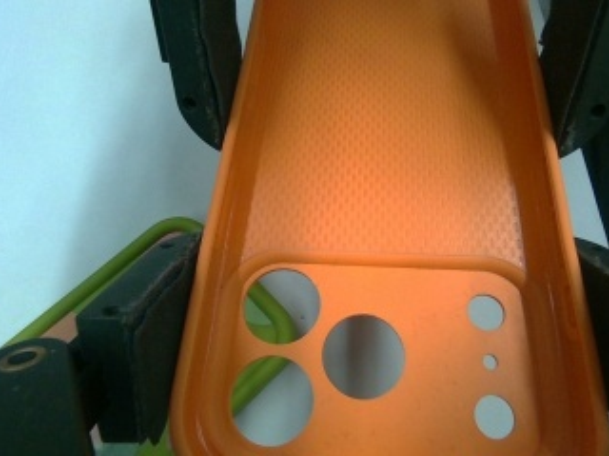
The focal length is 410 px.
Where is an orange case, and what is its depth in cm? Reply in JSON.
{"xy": [389, 194], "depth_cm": 8.9}
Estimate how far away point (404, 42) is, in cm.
10.6
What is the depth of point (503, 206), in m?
0.087
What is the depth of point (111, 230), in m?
0.175
